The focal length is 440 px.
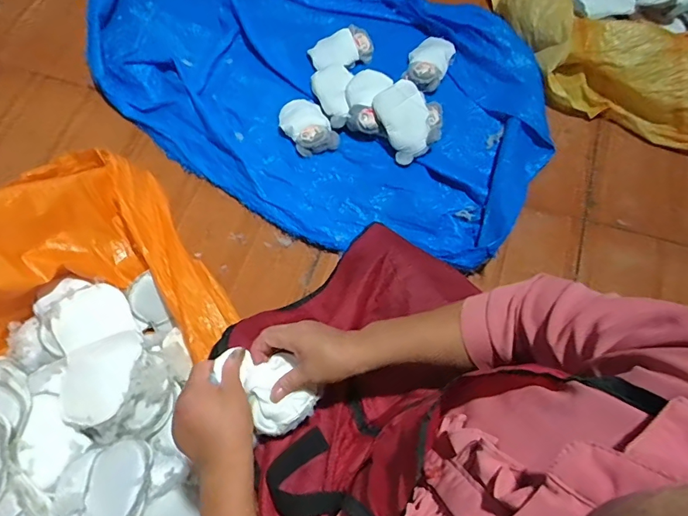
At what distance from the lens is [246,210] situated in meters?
1.125

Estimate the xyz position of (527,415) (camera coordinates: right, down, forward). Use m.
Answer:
(0.121, 0.103, 0.289)

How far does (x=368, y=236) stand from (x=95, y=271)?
0.621 meters

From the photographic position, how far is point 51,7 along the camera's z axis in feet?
4.638

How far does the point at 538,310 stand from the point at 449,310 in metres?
0.098

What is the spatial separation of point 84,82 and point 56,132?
0.173m

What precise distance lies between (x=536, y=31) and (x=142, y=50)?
1154mm

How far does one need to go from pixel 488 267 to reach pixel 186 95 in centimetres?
93.0

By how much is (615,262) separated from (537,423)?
3.397ft

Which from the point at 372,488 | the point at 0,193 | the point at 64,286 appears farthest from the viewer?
the point at 64,286

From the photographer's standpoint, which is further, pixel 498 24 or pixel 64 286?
pixel 498 24

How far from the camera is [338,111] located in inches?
46.67

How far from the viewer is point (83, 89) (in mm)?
1286

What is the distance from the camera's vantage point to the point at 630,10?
4.388ft

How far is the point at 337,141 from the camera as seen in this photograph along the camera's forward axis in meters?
1.190

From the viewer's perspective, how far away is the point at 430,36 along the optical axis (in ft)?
4.386

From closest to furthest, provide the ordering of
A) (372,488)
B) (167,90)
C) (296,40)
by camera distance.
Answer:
(372,488)
(167,90)
(296,40)

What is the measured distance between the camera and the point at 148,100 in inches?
48.93

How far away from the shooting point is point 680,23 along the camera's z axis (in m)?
1.378

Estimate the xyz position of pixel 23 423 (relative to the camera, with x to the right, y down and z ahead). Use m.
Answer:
(-0.565, 0.291, 0.776)

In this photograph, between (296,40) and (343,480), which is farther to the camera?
(296,40)

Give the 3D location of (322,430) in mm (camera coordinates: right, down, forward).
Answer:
(-27, 220, 562)

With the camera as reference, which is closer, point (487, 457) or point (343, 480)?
point (487, 457)
